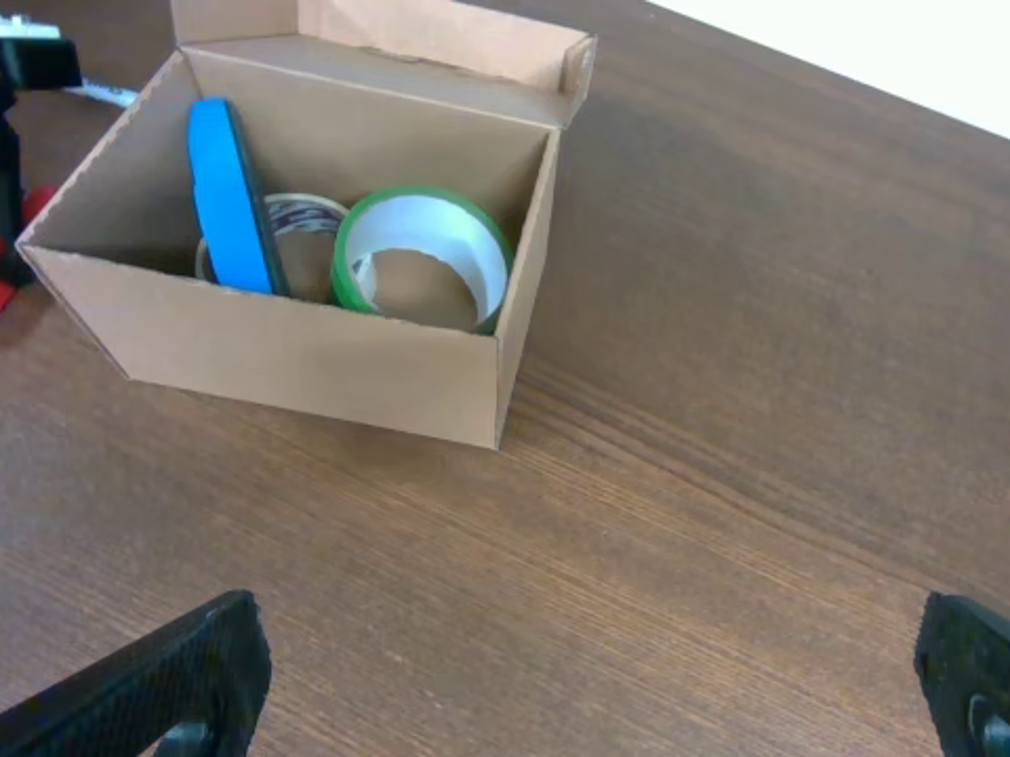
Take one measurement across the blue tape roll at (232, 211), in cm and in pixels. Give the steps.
Physical span: about 2.8 cm
Opposite edges: (198, 211), (260, 192)
Apparent span = sqrt((260 - 198)^2 + (211 - 192)^2) = 65 px
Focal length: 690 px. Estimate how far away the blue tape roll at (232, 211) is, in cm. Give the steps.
Depth = focal length * physical span / apparent span = 690 * 2.8 / 65 = 29.7 cm
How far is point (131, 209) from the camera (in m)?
0.316
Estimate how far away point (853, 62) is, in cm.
57.8
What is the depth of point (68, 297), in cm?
28.6
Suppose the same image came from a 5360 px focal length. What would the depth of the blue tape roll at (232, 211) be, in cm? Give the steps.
Depth = focal length * physical span / apparent span = 5360 * 2.8 / 65 = 230.9 cm
